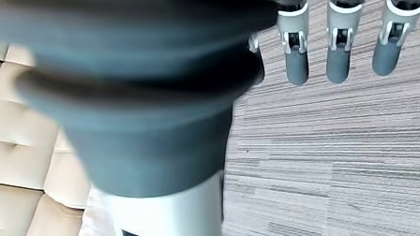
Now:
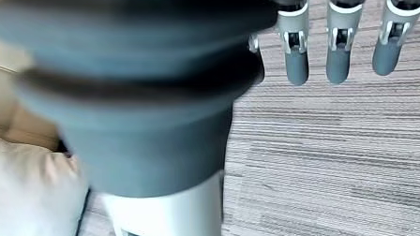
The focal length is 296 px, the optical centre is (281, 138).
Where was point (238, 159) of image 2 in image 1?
[322, 180]
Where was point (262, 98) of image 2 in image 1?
[339, 120]
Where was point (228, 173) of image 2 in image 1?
[312, 193]
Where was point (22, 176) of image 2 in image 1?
hidden
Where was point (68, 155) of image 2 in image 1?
hidden
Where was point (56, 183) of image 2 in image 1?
hidden
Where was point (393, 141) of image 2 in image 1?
out of view
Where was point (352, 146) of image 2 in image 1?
out of view
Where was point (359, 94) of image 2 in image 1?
out of view
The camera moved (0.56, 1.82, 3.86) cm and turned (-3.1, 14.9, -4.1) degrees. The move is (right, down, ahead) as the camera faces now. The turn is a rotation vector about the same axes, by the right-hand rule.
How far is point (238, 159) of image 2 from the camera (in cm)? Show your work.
In image 1: (322, 180)
Lens distortion: small
Corrected for the turn = (322, 180) rotated by (3.1, -14.9, 4.1) degrees = (242, 164)
Shift in y = 164 − 159 = 5 px, too small to triangulate
Depth ≈ 81.0 cm
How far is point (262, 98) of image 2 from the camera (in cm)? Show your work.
In image 1: (339, 120)
Lens distortion: small
Corrected for the turn = (339, 120) rotated by (3.1, -14.9, 4.1) degrees = (263, 106)
Shift in y = 106 − 98 = 8 px, too small to triangulate
Depth ≈ 82.8 cm
